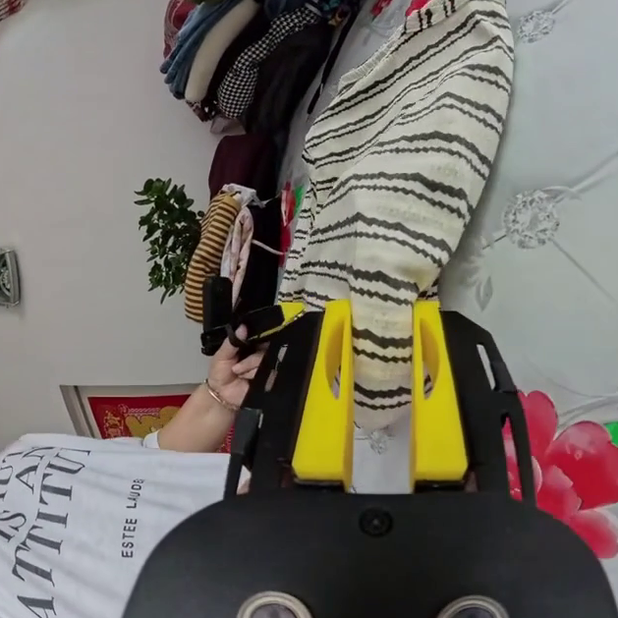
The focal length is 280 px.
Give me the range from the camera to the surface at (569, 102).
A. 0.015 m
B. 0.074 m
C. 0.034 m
B. 0.074 m
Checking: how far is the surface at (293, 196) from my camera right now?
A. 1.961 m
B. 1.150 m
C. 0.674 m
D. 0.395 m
C. 0.674 m
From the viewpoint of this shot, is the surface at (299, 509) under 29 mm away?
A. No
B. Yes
A. No
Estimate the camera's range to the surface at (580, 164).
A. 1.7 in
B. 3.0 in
B. 3.0 in
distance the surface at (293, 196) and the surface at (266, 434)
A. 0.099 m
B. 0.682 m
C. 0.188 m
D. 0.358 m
B. 0.682 m
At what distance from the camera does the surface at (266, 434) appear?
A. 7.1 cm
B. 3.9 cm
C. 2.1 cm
A. 7.1 cm
